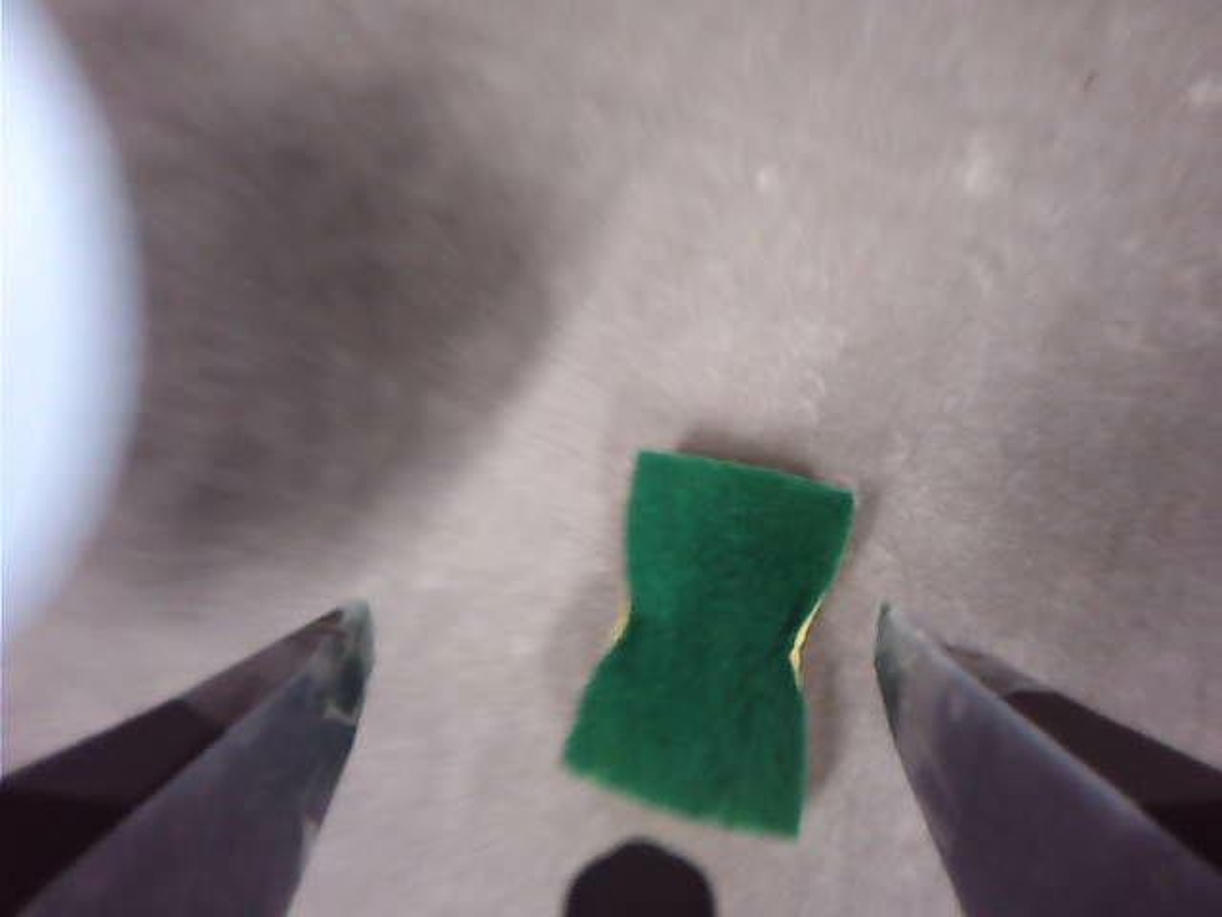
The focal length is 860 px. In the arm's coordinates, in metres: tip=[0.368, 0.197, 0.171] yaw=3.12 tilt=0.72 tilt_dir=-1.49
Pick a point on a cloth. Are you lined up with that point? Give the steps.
Cloth: at (716, 637)
Where the gripper would land if lowered straight down: (657, 689)
Gap right in the image: about 0.017 m
Gap up in the image: about 0.014 m
Image right, in the arm's axes = (cos(yaw), sin(yaw)) = (cos(3.12), sin(3.12)) = (-1.000, 0.022)
Image up, in the arm's axes = (-sin(yaw), cos(yaw)) = (-0.022, -1.000)
Move = gap right * image right + gap up * image up = 0.017 * (-1.000, 0.022) + 0.014 * (-0.022, -1.000) = (-0.017, -0.014) m
Target = tip + move = (0.368, 0.197) + (-0.017, -0.014) = (0.351, 0.183) m
Distance to move = sqrt((-0.017)^2 + (-0.014)^2) = 0.022 m
Lined up (within 0.02 m)? 0.022 >= 0.02, so no
